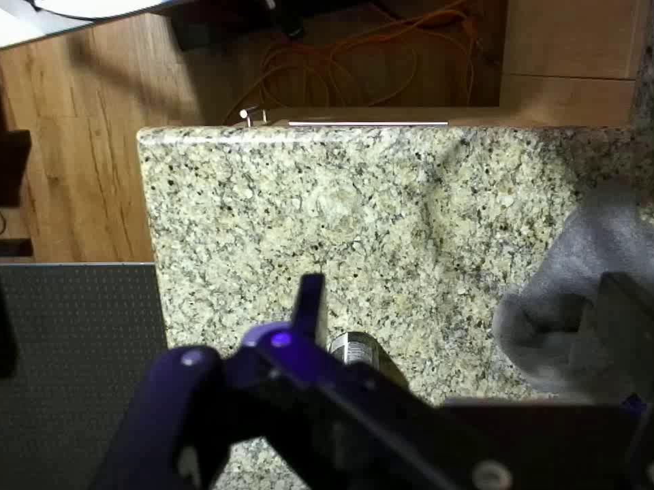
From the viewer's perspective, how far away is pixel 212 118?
141.7 cm

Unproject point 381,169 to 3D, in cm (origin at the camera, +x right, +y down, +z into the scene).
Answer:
(6.3, -8.7, 56.9)

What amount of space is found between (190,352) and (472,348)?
0.579 meters

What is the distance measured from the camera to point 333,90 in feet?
4.447

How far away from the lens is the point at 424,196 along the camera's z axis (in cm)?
57.5

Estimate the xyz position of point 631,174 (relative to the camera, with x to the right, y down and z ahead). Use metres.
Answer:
(0.351, -0.082, 0.548)

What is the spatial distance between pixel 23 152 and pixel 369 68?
1007 millimetres

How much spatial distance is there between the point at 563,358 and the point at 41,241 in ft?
5.051

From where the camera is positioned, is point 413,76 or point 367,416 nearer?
point 367,416

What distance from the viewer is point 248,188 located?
589 millimetres

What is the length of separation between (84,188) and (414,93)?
3.231 ft

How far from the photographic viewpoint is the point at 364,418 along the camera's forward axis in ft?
0.274

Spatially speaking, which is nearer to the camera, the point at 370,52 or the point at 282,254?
the point at 282,254

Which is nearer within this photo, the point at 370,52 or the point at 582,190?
the point at 582,190

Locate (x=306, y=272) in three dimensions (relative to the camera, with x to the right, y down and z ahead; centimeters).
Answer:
(-2.4, 3.4, 61.7)

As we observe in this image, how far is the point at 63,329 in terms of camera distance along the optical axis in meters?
1.669

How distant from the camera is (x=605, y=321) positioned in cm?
14.9

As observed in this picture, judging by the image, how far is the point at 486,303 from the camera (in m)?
0.613

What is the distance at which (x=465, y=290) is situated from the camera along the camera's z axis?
0.610 meters

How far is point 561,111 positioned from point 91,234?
134.1 centimetres

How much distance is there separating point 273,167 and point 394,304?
223 mm

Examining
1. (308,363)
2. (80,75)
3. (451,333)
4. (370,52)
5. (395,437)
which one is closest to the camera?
(395,437)

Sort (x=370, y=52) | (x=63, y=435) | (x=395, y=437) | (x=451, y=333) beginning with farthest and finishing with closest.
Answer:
1. (x=63, y=435)
2. (x=370, y=52)
3. (x=451, y=333)
4. (x=395, y=437)
